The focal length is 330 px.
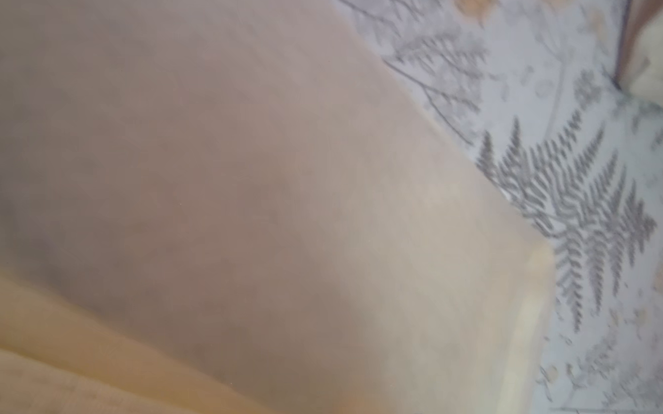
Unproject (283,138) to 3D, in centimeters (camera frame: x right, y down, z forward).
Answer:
(-1.6, -2.0, 10.6)

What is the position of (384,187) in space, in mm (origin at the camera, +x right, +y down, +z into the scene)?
(18, -6, 126)

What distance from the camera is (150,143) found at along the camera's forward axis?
0.09 m

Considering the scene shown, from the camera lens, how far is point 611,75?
194 mm

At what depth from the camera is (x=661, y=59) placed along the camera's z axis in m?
0.19

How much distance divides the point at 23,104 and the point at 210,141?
4.3cm

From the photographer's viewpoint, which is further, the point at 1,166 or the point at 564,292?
the point at 564,292

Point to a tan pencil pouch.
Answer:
(185, 187)

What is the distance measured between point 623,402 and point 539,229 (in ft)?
0.45

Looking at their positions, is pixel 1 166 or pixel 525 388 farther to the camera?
pixel 525 388

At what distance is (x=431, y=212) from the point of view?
139 millimetres

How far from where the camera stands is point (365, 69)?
12.2 cm

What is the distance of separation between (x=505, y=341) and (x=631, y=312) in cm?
11.0

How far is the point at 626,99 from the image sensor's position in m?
0.20

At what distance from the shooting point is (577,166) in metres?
0.18

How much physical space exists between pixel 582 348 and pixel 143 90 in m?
0.24

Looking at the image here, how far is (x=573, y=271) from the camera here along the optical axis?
0.613ft

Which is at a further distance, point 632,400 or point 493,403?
point 632,400
